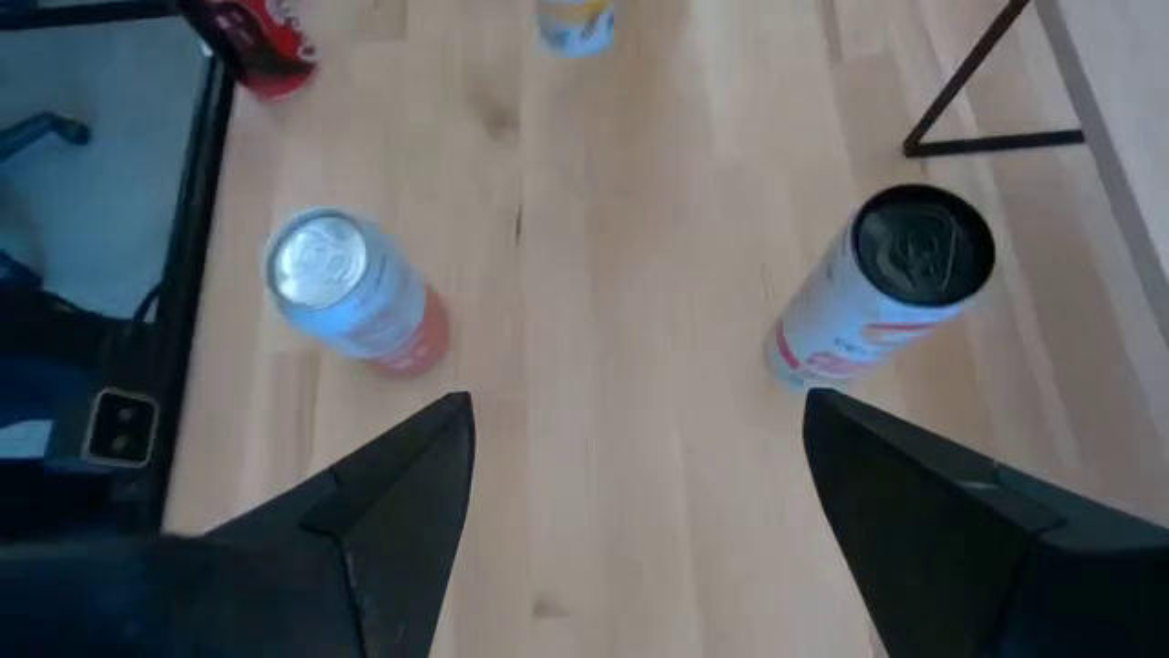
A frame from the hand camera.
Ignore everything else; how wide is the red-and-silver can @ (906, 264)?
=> approx. 5 centimeters
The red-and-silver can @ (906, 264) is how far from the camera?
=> approx. 23 centimeters
